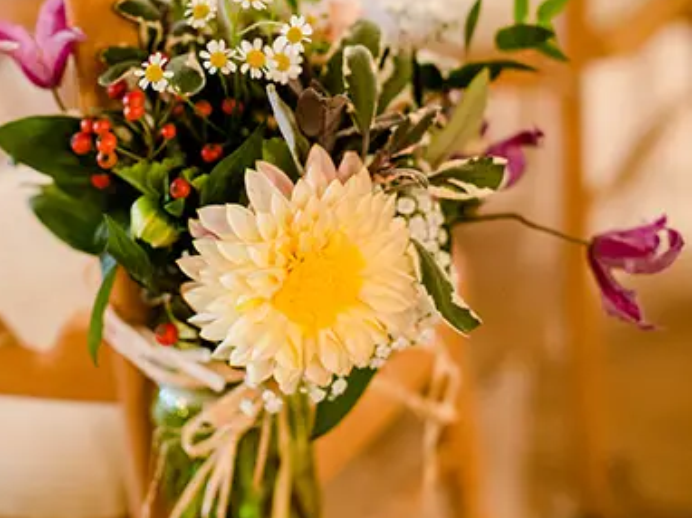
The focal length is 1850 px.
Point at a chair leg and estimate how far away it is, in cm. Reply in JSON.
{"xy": [584, 332], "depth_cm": 136.0}
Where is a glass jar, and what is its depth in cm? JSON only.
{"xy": [243, 486], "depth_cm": 84.4}
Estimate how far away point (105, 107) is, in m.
0.767
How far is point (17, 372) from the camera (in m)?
0.880
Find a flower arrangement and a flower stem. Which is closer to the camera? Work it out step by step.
Flower arrangement: at (278, 200), depth ≈ 71.7 cm
Flower stem: at (528, 225), depth ≈ 79.3 cm
Depths: 71.7 < 79.3
Closer to the camera: flower arrangement
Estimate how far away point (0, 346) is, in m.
0.879
